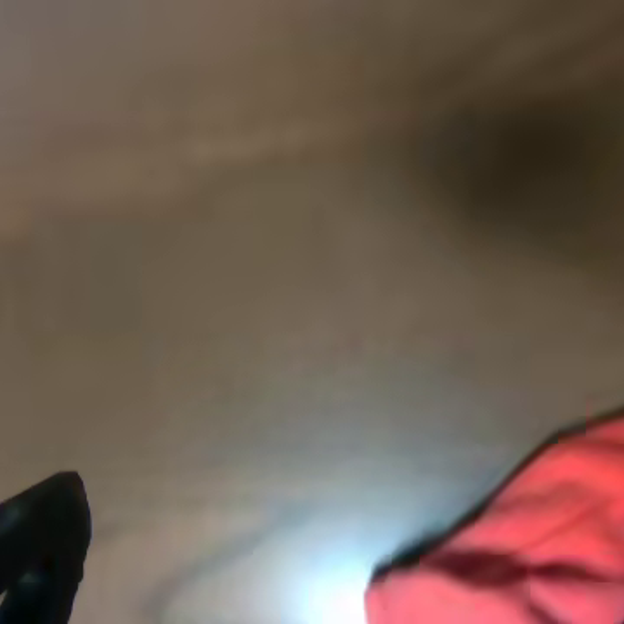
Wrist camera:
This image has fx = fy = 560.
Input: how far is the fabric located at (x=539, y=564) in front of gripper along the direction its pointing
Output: approx. 0.101m
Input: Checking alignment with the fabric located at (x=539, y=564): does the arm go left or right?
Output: right
